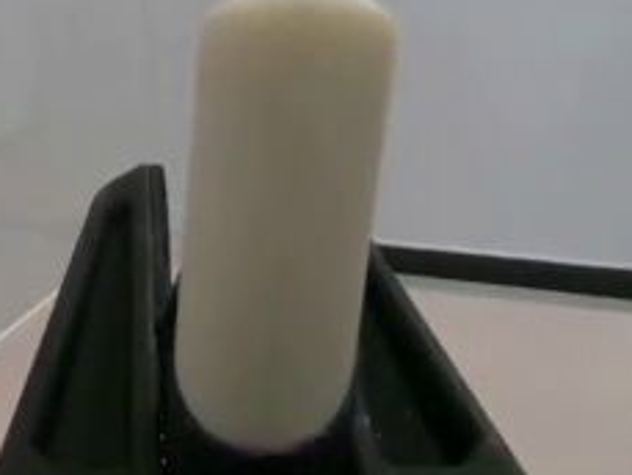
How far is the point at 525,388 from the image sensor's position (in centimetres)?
80.8

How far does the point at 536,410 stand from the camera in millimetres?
778

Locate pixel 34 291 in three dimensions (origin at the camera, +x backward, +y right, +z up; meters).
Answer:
(-0.910, -0.296, -0.056)

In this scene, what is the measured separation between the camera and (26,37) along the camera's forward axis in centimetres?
86.8

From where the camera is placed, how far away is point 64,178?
94.7cm

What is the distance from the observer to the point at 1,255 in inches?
33.59

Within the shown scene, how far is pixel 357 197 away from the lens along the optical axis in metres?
0.070

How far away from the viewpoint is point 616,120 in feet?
6.099

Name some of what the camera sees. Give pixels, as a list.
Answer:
- cream handle (285, 191)

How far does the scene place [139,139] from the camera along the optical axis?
1097 mm
